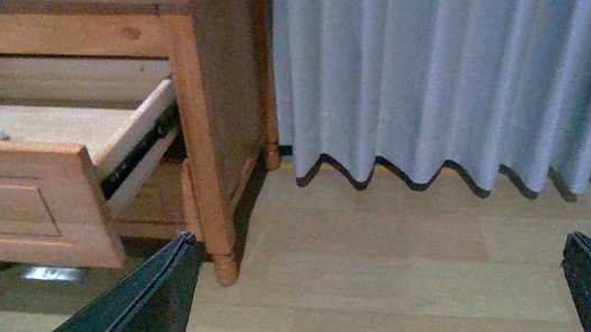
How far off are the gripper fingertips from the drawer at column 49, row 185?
40.3 cm

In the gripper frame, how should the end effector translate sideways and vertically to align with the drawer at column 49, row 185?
left by 27.1 cm, then down by 15.9 cm

